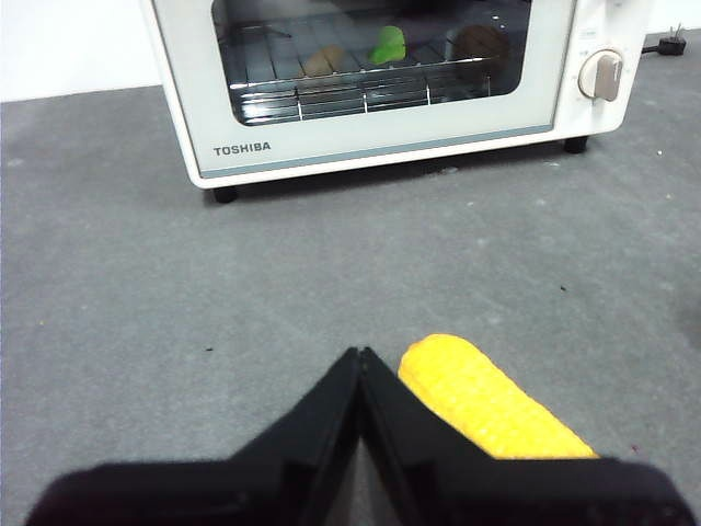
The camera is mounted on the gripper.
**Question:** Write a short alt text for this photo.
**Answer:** A robot gripper near a yellow object on a grey surface, with a white Toshiba toaster oven behind.

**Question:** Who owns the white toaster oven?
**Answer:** Can't tell from the photo.

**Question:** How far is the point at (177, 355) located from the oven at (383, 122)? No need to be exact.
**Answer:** approx. 227 mm

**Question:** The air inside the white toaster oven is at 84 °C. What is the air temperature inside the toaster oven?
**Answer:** 84 °C

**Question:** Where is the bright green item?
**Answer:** On the rack inside the oven.

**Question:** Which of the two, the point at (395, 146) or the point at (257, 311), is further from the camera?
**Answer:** the point at (395, 146)

